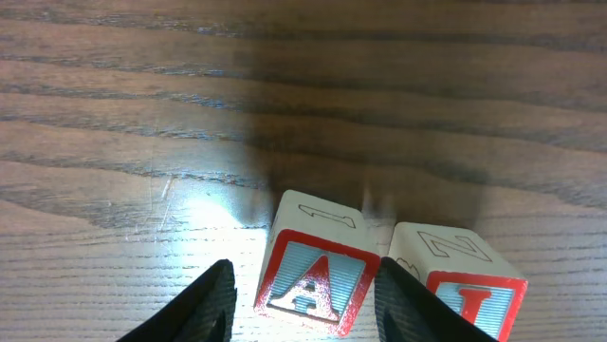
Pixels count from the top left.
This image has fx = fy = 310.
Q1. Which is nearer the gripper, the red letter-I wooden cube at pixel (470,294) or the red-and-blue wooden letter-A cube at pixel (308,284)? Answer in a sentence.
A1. The red-and-blue wooden letter-A cube is the nearer one.

